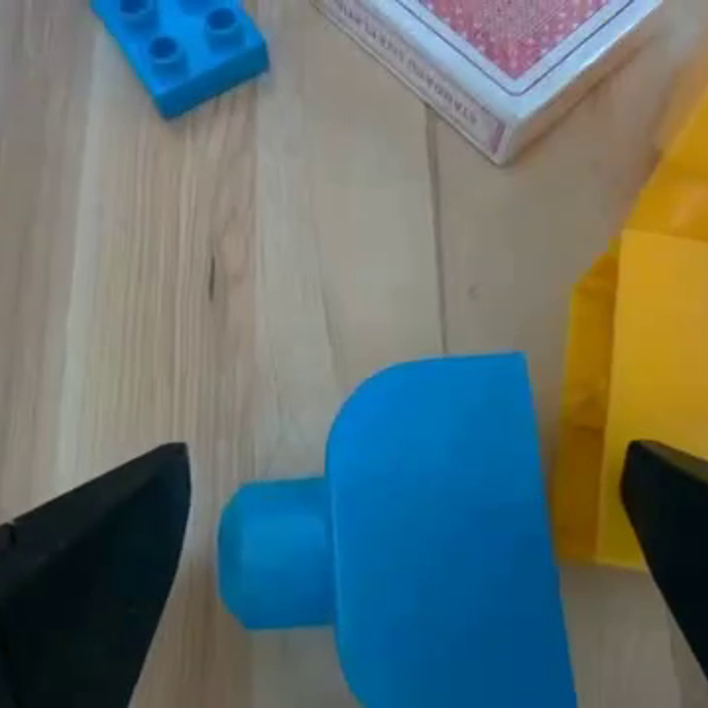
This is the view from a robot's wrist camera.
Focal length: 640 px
<question>Are the gripper fingertips closer than 7.2 centimetres to the blue brick located at [191, 40]?</question>
<answer>nope</answer>
